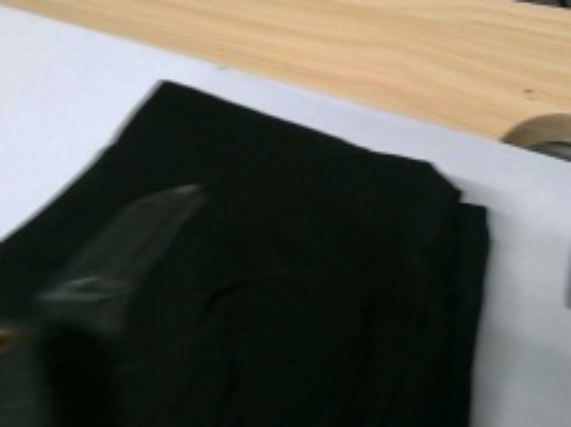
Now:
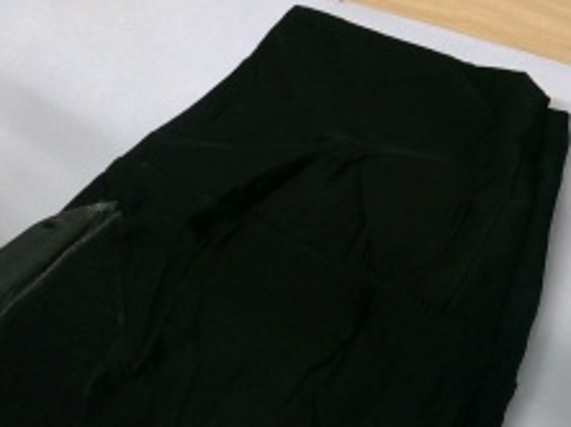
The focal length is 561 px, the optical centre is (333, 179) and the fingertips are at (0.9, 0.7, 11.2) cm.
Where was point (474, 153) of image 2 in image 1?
[373, 270]
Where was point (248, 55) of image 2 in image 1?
[105, 144]
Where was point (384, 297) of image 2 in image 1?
out of view
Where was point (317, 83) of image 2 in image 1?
[187, 178]
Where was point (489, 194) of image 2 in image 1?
[395, 329]
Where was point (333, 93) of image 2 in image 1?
[205, 192]
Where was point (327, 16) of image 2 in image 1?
[200, 94]
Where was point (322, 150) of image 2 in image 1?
[188, 274]
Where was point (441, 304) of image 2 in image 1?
out of view
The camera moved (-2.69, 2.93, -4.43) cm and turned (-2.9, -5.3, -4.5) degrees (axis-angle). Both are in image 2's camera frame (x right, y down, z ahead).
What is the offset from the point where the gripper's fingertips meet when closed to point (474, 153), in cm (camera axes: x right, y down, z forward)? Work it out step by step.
Same point in image 1: (373, 270)
Lens distortion: small
Without the rotation = (373, 270) rotated by (2.9, 5.3, 4.5) degrees = (419, 247)
Disparity in y = 247 - 153 = 94 px
Pixels from centre = 247 - 179 = 68 px
Depth = (focal length * move down - pixels from centre * move ahead) / disparity = (561 * 2.93 - 68 * (-4.43)) / 94 = (1643.73 - (-301.24)) / 94 = 1944.97 / 94 = 20.7 cm
Right of the camera = (x - centre x) * depth / focal length = (474 - 333) * 20.7 / 561 = 5.2 cm
Down from the camera = (y - centre y) * depth / focal length = (153 - 179) * 20.7 / 561 = -1.0 cm
From the fingertips = (right, down, depth) - fingertips = (5.2, -1.0, 20.7) - (0.9, 0.7, 11.2) = (4.3, -1.7, 9.5) cm
Between the fingers? no
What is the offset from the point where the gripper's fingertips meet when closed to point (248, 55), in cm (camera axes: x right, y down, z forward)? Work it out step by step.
Same point in image 1: (105, 144)
Lens distortion: small
Without the rotation = (105, 144) rotated by (2.9, 5.3, 4.5) degrees = (167, 102)
Disparity in x = 167 - 248 = -81 px
Pixels from centre = 167 - 333 = -166 px
Depth = (focal length * move right - pixels from centre * move ahead) / disparity = (561 * (-2.69) - (-166) * (-4.43)) / (-81) = (-1509.09 - 735.38) / (-81) = -2244.47 / (-81) = 27.7 cm
Right of the camera = (x - centre x) * depth / focal length = (248 - 333) * 27.7 / 561 = -4.2 cm
Down from the camera = (y - centre y) * depth / focal length = (55 - 179) * 27.7 / 561 = -6.1 cm
From the fingertips = (right, down, depth) - fingertips = (-4.2, -6.1, 27.7) - (0.9, 0.7, 11.2) = (-5.1, -6.8, 16.5) cm
Between the fingers? no
